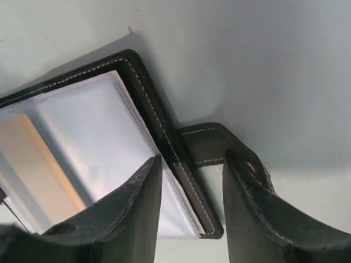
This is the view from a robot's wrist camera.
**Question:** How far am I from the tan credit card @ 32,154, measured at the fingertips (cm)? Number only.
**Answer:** 9.5

